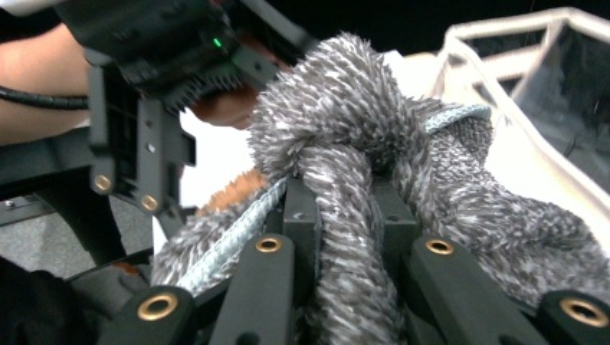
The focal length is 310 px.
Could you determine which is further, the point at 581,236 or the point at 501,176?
the point at 501,176

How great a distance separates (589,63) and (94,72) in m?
0.44

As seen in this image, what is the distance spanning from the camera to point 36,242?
1.15 meters

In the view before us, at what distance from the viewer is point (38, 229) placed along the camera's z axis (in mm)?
1184

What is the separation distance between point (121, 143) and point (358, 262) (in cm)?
12.7

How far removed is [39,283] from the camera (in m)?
0.36

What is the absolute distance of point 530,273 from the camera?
0.302 feet

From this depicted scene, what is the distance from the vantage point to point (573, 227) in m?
0.10

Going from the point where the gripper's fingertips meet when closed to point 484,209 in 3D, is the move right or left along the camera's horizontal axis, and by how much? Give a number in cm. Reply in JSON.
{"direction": "right", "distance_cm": 4.7}

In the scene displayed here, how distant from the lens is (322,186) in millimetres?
84

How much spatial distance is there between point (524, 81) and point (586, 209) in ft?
0.60

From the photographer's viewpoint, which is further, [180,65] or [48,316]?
[48,316]

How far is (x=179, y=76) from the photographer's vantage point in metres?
0.15

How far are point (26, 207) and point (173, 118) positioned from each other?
1517mm

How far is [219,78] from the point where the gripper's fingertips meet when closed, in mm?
82

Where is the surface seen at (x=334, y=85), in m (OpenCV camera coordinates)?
(0.008, -0.024, 0.086)

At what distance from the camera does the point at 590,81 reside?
0.33m

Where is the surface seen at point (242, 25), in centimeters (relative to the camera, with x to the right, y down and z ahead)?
(-3.0, -7.2, 15.2)

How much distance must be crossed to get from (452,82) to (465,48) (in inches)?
3.15

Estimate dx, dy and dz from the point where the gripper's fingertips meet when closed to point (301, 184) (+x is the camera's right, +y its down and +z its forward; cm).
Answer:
(-1.0, -0.3, -2.3)

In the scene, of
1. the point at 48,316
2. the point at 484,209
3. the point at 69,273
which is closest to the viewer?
the point at 484,209

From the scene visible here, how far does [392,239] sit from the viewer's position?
0.249 feet

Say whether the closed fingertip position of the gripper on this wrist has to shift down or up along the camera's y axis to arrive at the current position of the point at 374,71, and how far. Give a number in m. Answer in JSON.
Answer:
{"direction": "up", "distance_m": 0.035}

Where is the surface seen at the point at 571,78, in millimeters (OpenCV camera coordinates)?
(297, -105, 346)

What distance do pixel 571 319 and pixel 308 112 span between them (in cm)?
7.0

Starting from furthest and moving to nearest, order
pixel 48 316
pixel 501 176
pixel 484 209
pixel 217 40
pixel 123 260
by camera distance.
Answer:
pixel 123 260, pixel 501 176, pixel 48 316, pixel 217 40, pixel 484 209

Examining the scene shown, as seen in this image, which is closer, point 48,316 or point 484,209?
point 484,209
